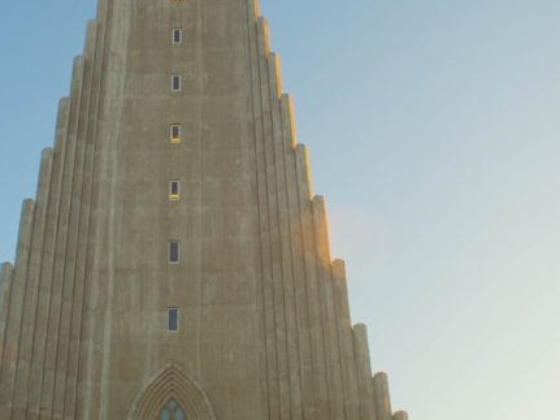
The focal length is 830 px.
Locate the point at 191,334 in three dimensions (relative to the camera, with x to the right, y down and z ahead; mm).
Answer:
(-3455, 4902, 32419)

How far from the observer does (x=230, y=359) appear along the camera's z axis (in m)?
31.9

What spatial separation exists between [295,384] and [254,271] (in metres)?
5.20

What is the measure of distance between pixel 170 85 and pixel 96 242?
924 centimetres

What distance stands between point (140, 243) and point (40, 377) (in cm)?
726

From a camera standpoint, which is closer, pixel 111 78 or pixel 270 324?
pixel 270 324

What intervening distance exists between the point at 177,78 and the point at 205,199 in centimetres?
716

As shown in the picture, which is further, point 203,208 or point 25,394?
point 203,208

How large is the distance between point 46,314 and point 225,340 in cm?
701

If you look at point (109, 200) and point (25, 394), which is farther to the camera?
point (109, 200)

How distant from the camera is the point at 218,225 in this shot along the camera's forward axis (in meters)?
35.0

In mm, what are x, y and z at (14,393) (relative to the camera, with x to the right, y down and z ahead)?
(-9473, 6593, 28983)

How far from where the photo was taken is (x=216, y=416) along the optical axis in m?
30.7

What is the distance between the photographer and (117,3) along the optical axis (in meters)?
42.2

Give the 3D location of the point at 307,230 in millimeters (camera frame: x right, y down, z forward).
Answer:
(1099, 843, 33991)

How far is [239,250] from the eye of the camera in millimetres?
34416

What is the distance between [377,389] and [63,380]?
37.8 feet

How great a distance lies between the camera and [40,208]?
110 feet

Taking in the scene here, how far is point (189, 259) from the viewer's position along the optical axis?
3415 cm

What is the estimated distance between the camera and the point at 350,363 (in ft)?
101

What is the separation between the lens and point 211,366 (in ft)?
104
